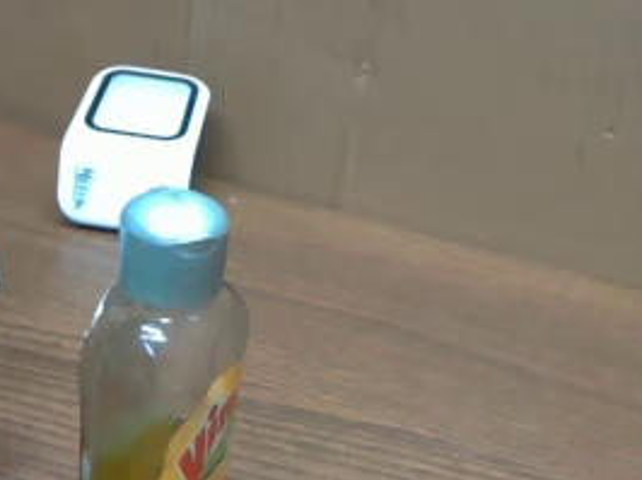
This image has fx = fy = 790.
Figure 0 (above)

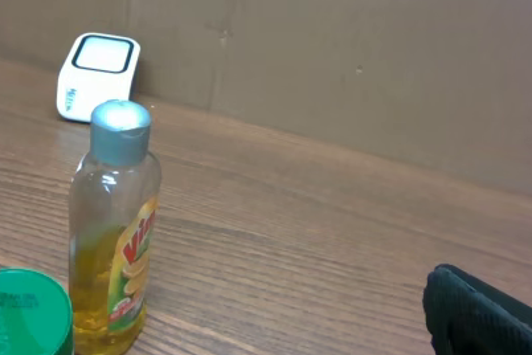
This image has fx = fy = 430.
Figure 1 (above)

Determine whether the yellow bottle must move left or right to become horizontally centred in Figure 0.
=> right
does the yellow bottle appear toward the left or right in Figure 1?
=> left
